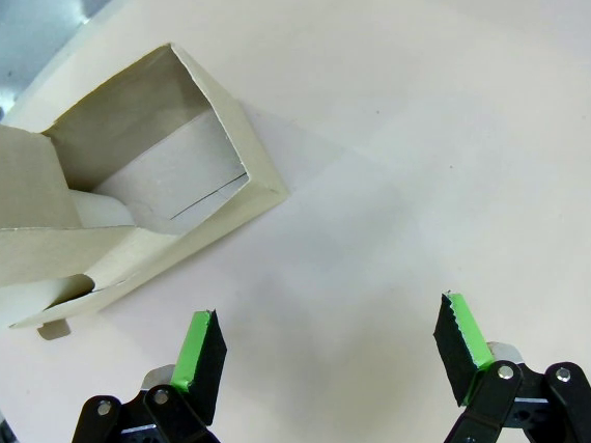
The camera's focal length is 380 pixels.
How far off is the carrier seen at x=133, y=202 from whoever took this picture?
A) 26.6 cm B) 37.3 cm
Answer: A) 26.6 cm
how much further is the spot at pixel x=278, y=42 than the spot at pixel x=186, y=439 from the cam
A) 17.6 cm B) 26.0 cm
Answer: A) 17.6 cm
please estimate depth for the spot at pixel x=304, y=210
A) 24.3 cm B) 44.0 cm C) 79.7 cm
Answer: A) 24.3 cm
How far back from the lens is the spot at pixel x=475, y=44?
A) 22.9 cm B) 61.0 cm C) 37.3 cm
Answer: A) 22.9 cm
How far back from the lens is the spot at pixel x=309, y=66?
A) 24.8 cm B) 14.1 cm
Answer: A) 24.8 cm
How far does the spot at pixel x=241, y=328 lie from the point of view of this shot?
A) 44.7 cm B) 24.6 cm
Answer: B) 24.6 cm
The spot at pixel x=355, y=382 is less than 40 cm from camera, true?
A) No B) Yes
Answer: B) Yes
